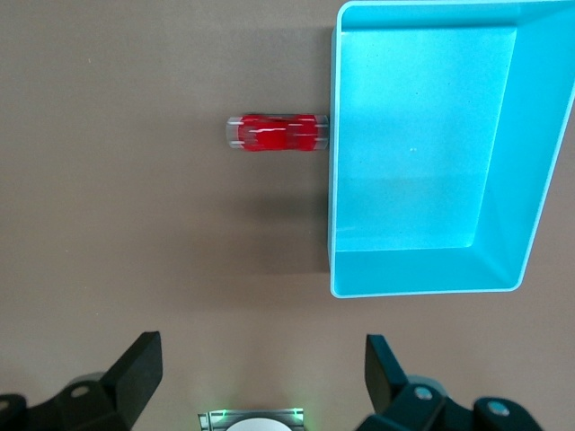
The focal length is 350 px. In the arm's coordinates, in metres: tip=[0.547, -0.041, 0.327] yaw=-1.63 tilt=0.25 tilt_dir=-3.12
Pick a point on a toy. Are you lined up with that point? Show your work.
Toy: pixel (274, 134)
Spot straight below the gripper: (273, 173)
Gap right in the image ≈ 0.004 m
Gap up in the image ≈ 0.056 m
Image right, in the arm's axes = (cos(yaw), sin(yaw)) = (cos(-1.63), sin(-1.63)) = (-0.059, -0.998)
Image up, in the arm's axes = (-sin(yaw), cos(yaw)) = (0.998, -0.059)
Move = gap right * image right + gap up * image up = 0.004 * (-0.059, -0.998) + 0.056 * (0.998, -0.059) = (0.056, -0.007) m
Target = tip + move = (0.547, -0.041) + (0.056, -0.007) = (0.603, -0.048) m
Distance to move = sqrt(0.056^2 + (-0.007)^2) = 0.056 m
Lined up (within 0.02 m)? 0.056 >= 0.02, so no
